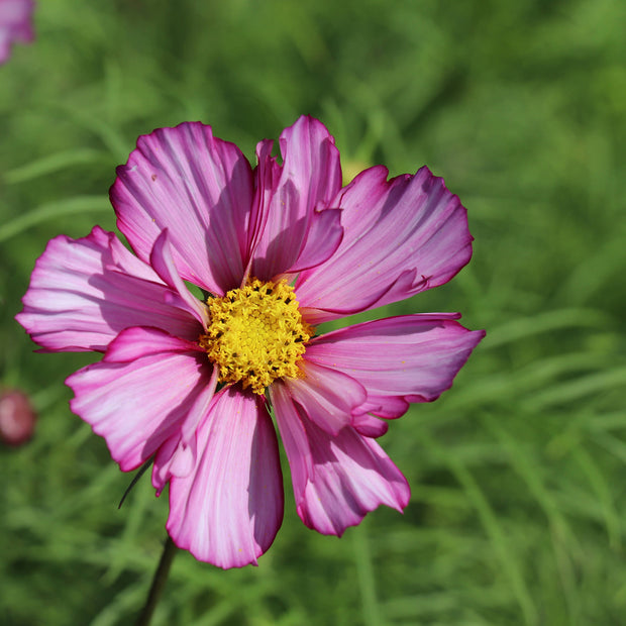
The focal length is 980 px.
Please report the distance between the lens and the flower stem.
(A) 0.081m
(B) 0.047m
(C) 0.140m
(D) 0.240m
C

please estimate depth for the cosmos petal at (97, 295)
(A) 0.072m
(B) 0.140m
B

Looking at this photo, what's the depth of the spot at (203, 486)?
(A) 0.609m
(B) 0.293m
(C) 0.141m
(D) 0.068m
C

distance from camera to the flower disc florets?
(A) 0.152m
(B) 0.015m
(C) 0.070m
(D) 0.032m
A

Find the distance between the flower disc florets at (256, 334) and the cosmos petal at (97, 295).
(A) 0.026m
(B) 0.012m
A

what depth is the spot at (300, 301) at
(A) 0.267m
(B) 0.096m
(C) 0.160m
C

